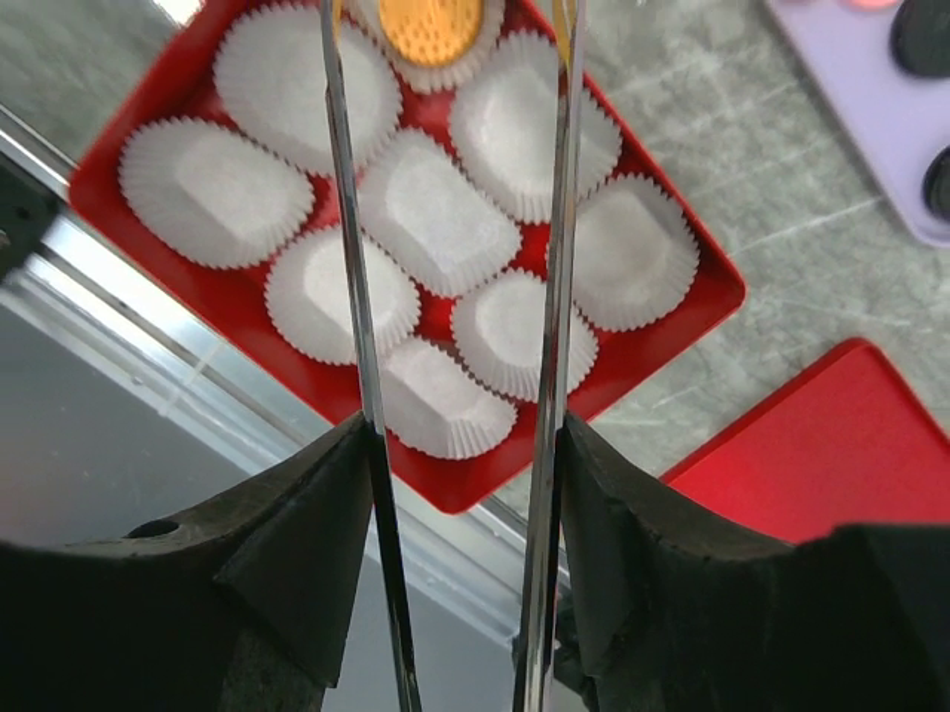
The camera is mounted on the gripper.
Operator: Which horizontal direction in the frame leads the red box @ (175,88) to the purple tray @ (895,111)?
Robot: right
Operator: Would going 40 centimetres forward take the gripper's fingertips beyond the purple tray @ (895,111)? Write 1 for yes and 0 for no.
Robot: 1
